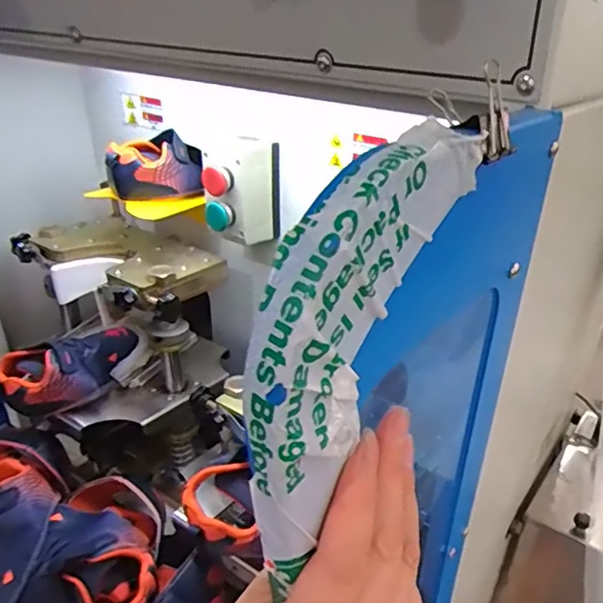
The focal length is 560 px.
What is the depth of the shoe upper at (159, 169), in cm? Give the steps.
Endpoints: (105, 163), (202, 163)
Physical size: about 13.5 cm
Size in pixels = 202 - 105 = 97 px
Depth = focal length * physical size / size in pixels = 560 * 13.5 / 97 = 77.9 cm
